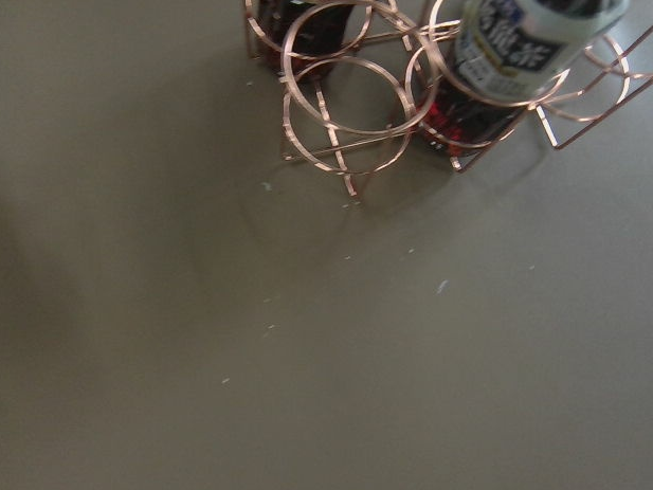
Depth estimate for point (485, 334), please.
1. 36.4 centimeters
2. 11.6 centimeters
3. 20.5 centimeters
1

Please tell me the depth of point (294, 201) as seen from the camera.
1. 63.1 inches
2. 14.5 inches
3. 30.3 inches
2

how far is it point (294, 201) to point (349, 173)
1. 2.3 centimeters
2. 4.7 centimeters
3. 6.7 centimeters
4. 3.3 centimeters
2

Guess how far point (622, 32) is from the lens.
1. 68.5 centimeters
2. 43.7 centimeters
2

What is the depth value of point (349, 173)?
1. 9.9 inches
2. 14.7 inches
2

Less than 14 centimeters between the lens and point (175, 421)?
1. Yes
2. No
2

